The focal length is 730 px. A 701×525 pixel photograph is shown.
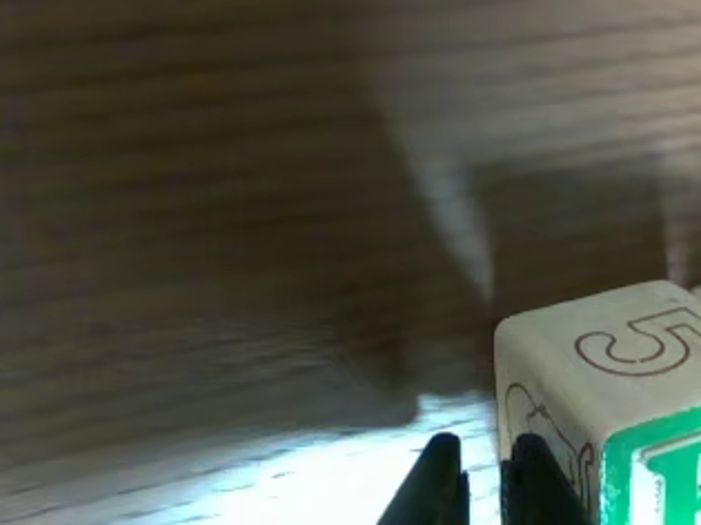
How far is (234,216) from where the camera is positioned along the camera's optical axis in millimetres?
89

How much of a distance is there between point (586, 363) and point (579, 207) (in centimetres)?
2.3

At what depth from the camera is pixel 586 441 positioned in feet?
0.26

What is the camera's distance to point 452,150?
0.299ft

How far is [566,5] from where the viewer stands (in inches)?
3.45

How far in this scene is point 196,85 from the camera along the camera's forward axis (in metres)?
0.08

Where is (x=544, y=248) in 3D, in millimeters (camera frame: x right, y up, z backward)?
(27, 2, -99)

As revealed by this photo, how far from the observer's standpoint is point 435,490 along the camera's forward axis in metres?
0.08

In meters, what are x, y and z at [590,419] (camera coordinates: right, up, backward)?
(0.027, -0.018, -0.078)

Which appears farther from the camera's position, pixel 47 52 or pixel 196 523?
pixel 196 523

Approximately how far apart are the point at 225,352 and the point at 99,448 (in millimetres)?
19

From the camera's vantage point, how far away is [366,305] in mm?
96

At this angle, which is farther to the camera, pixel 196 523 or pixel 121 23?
pixel 196 523

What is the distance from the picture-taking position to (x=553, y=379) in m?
0.09

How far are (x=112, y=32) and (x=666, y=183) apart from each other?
0.07 meters

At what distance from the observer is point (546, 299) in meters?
0.10

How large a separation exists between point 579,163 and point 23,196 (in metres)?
0.07

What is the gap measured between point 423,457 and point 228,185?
3.9cm

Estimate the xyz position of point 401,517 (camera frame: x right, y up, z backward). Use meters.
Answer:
(0.005, -0.026, -0.074)
